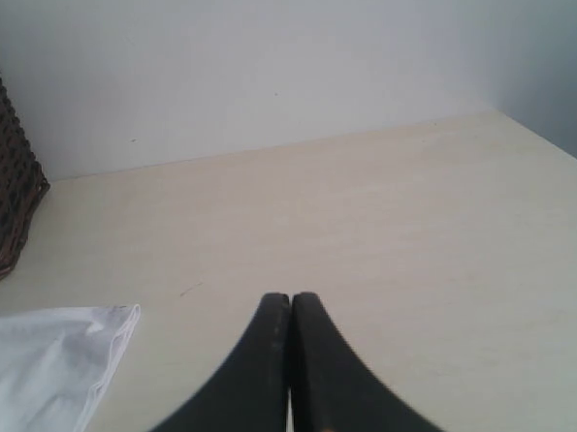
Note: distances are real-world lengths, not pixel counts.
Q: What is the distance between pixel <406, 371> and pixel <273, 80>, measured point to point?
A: 42.0cm
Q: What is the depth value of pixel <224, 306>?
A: 42.6cm
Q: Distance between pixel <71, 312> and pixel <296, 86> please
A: 39.2cm
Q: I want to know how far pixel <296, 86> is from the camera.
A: 64.3cm
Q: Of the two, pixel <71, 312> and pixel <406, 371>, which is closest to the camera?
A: pixel <406, 371>
